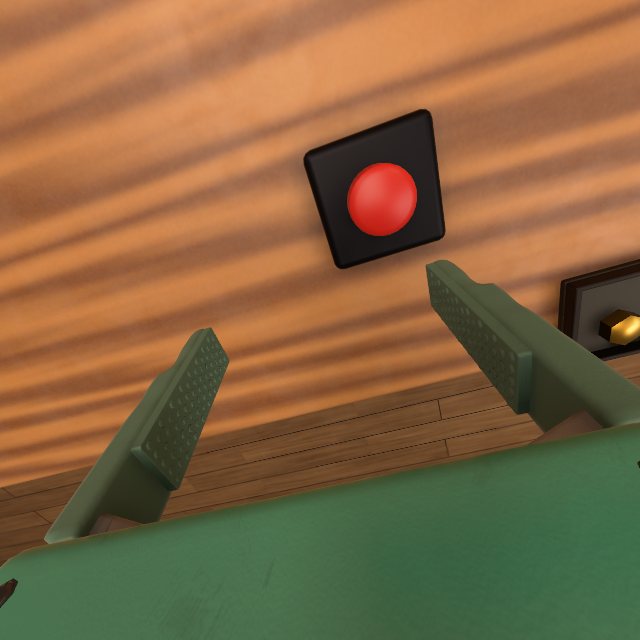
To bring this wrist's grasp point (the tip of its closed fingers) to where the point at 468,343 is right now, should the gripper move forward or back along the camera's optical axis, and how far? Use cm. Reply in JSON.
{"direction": "back", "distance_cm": 4.1}

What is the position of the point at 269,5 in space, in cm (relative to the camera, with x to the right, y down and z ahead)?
(-3.4, -20.9, 20.0)

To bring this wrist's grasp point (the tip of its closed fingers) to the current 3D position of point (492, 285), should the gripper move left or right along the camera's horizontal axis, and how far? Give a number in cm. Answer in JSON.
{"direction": "right", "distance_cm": 5.9}

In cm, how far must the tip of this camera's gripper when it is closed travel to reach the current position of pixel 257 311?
17.6

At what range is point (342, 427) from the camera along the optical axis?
1.443 m

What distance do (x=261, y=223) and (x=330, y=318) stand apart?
115mm

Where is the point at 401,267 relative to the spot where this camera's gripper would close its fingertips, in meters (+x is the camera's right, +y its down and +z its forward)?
(0.078, -0.049, 0.142)

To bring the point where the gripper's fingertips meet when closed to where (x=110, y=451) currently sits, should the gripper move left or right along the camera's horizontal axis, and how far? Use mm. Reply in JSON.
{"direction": "left", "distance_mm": 61}

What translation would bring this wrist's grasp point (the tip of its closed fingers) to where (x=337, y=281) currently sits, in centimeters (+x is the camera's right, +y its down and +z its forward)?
(1.7, -3.6, 14.8)

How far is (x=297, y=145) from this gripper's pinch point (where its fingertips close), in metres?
0.167

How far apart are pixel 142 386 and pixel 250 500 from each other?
167.9 cm

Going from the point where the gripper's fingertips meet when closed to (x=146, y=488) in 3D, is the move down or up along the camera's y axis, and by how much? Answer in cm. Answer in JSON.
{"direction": "down", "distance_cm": 5.2}

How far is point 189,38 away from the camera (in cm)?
20.8

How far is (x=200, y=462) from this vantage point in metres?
1.561

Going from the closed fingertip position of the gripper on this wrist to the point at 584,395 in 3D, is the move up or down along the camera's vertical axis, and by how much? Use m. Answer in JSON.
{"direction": "down", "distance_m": 0.017}

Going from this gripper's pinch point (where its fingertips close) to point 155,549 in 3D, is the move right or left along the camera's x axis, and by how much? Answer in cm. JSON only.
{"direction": "left", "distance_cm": 2.5}

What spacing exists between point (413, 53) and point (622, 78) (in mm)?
156

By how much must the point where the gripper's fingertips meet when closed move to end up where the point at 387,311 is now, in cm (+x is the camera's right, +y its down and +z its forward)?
(7.0, -0.7, 16.5)

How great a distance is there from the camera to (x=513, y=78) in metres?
0.220

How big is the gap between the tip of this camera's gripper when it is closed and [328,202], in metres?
0.133
